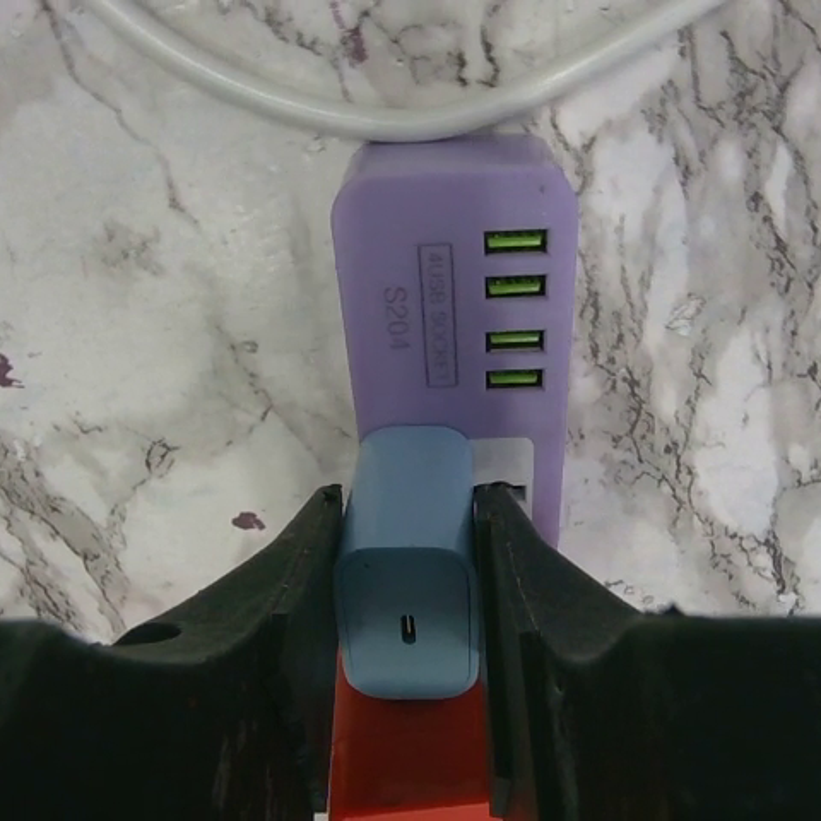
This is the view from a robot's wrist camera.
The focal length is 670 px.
How far must the jaws travel forward to reach the level of the purple power strip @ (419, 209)? 3.3 cm
Tell me if the tool tip is pointed at the purple power strip with no more than 2.5 cm of miss. nope
